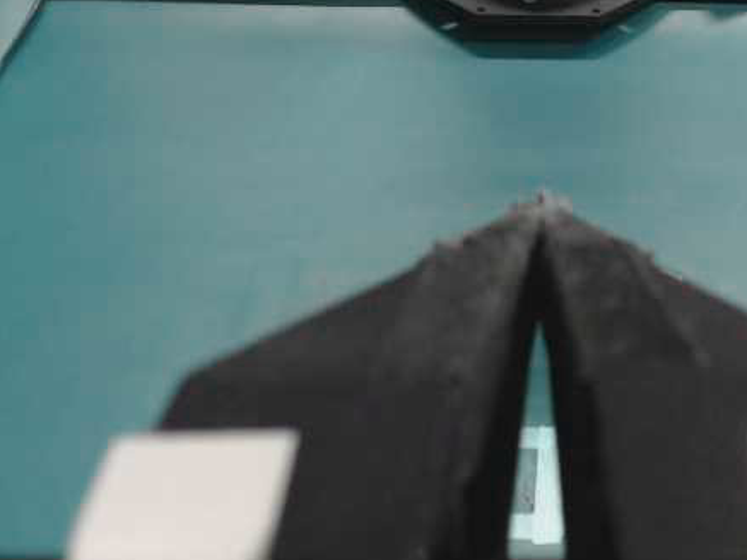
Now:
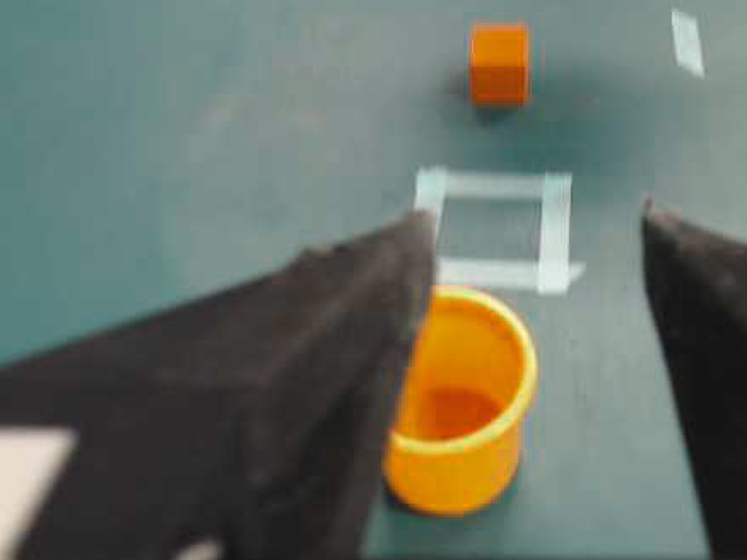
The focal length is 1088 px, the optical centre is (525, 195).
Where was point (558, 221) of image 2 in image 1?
[550, 490]
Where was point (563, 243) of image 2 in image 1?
[555, 512]
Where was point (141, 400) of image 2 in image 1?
on the gripper
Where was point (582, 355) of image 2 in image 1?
out of view
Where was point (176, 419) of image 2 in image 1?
on the gripper
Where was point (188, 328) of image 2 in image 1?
on the gripper
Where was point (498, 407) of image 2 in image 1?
out of view
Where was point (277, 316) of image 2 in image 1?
on the gripper
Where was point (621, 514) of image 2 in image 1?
out of view
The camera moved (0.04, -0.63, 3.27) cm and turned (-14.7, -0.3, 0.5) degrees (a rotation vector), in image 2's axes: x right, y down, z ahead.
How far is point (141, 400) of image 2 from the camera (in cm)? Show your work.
In image 1: it moves with the camera, so can't triangulate
Depth by eye ≈ 10.3 cm
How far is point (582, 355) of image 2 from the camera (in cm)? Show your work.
In image 1: out of view, so can't triangulate
Depth by eye ≈ 39.5 cm
